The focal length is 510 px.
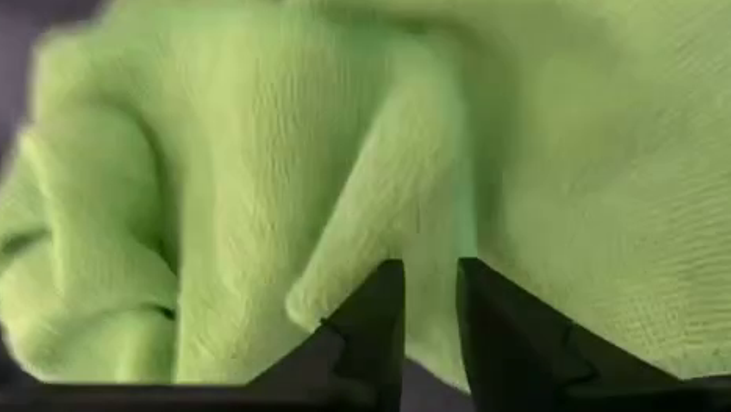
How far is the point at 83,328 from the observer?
0.506 ft

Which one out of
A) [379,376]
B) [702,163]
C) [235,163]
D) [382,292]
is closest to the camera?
[379,376]

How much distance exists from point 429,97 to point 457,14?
0.03 m

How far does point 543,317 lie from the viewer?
76 millimetres

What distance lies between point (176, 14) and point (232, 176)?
5.4 centimetres

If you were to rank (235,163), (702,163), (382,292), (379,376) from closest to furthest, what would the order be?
(379,376) < (382,292) < (702,163) < (235,163)

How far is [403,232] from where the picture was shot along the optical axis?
0.12 m

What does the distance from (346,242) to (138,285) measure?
7.1cm

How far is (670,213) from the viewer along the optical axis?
0.387 ft

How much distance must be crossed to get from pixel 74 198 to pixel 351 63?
0.300ft

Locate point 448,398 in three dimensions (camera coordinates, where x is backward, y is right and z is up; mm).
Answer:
(-148, 24, -56)

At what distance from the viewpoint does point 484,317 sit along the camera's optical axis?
8.5cm

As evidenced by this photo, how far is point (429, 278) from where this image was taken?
0.398 ft

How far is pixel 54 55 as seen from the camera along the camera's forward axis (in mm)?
165

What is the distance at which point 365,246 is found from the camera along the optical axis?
119 mm

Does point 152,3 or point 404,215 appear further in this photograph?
point 152,3

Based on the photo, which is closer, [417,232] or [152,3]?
[417,232]

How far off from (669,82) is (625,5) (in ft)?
0.07

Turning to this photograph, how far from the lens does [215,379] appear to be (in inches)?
5.56

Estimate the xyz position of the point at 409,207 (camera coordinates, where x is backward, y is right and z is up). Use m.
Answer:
(-0.119, 0.010, 0.000)

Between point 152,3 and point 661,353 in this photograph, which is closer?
point 661,353

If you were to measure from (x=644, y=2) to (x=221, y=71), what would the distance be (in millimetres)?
110

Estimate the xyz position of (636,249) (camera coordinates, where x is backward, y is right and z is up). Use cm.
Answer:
(-12.1, 6.5, -1.1)
